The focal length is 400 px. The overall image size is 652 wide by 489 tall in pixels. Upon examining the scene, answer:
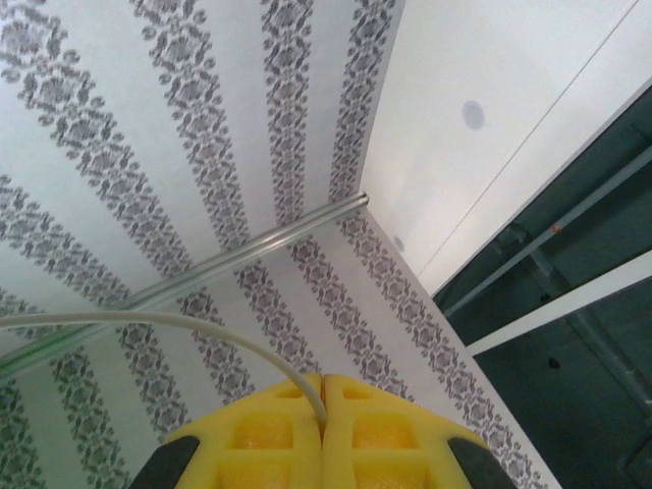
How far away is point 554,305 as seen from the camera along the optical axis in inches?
79.10

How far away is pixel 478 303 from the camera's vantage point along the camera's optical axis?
341.3cm

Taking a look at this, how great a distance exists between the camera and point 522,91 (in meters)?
1.667

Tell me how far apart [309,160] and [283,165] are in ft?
0.187

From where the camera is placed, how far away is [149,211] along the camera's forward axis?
64.1 cm

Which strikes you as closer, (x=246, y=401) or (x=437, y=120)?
(x=246, y=401)

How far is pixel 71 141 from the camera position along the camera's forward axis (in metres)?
0.463

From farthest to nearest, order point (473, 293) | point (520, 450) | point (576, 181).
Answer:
point (473, 293) → point (576, 181) → point (520, 450)

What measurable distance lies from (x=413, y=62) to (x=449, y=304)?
2022 mm

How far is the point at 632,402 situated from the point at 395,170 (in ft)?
8.167

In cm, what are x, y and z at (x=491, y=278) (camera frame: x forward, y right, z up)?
(259.2, 111.8, -20.0)

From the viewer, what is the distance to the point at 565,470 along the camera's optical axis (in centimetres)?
323.6

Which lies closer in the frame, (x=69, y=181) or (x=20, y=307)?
(x=69, y=181)

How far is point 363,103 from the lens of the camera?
0.703 metres

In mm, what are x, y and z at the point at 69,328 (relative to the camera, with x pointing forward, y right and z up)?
(799, -502, -162)

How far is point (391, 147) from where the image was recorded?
2656 millimetres

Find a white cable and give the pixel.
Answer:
(153,319)

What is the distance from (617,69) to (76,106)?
5.328ft
